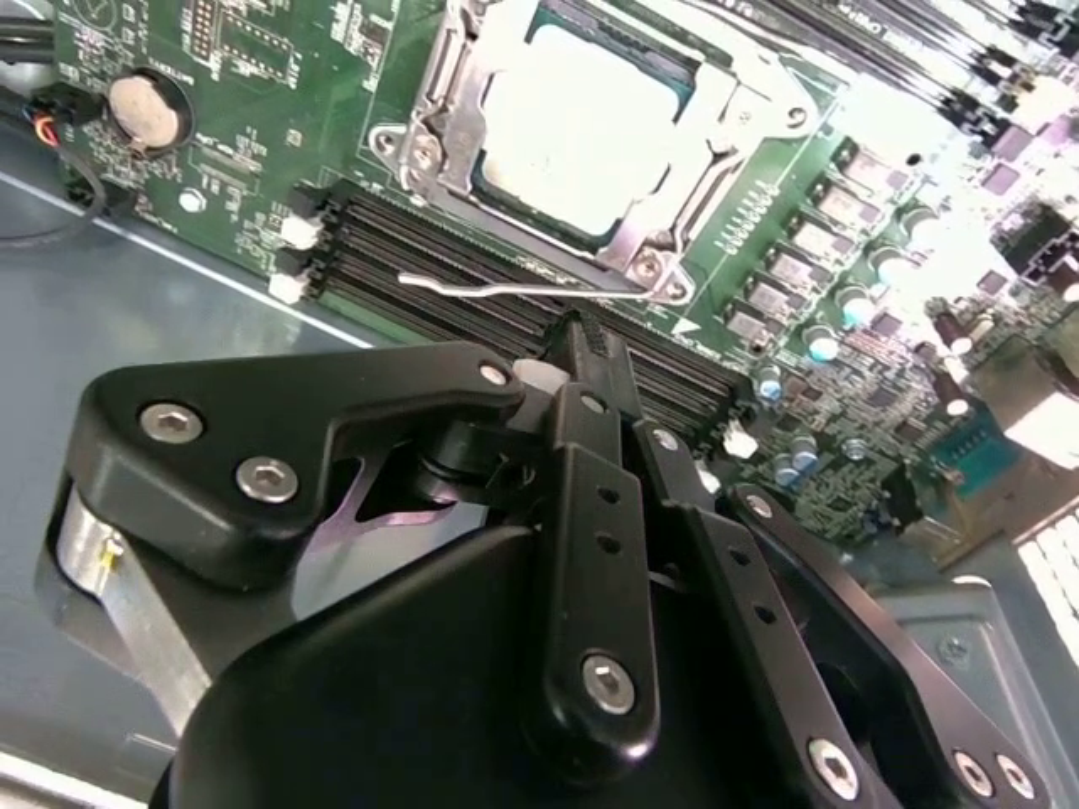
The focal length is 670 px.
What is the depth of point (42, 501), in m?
0.15
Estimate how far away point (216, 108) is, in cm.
19.2
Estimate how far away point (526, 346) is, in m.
0.22
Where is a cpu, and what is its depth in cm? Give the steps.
Pixel: (580, 137)
Opposite edges: (491, 90), (658, 174)
Span in the image = √((658 − 491)² + (174 − 90)²) = 187 px
Real span ≈ 4.8 cm
Depth = focal length × real span / span in the image = 670 × 4.8 / 187 = 17.2 cm
